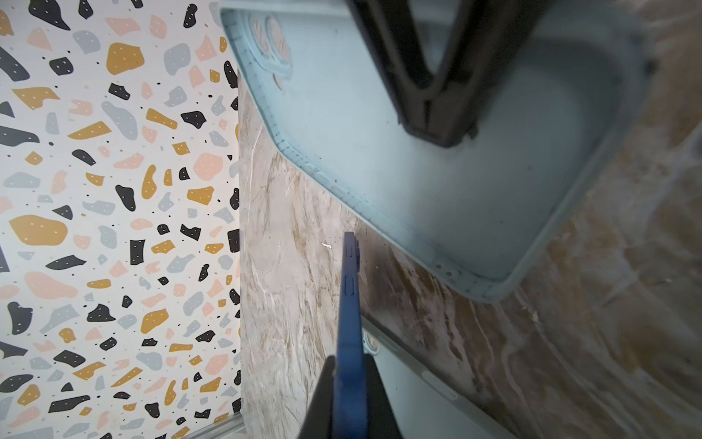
1. Point (631,403) nearer to the lens than point (63,147)? Answer yes or no.
yes
2. depth from camera for point (625,298)
[meters]
0.09
3. Tell me the distance between the camera and point (225,332). [meters]
0.68
4. So how far away from us is point (357,86) in this picture, in meters?
0.08
